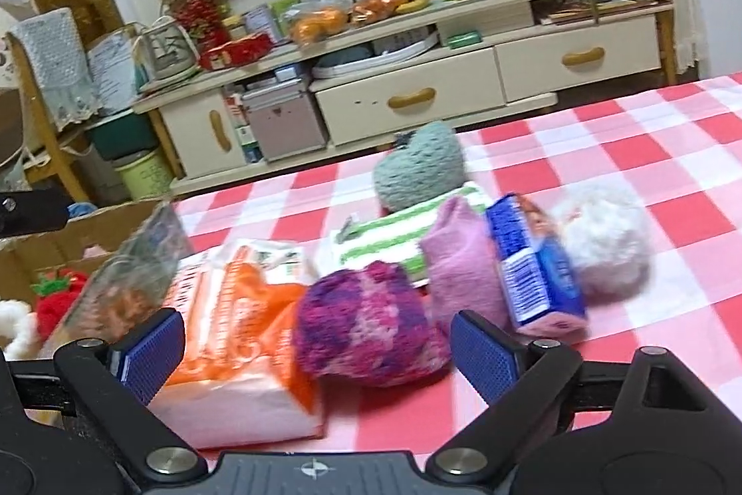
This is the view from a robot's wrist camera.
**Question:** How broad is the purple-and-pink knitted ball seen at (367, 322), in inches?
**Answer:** I'd estimate 3 in.

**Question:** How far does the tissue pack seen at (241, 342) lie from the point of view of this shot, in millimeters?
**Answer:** Maybe 243 mm.

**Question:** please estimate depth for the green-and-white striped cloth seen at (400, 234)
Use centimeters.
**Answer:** I'd estimate 35 cm.

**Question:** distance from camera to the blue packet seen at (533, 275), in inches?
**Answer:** I'd estimate 9 in.

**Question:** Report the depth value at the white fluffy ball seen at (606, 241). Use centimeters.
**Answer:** Depth: 23 cm.

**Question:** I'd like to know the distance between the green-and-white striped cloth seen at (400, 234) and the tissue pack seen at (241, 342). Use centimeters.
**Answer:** Roughly 15 cm.

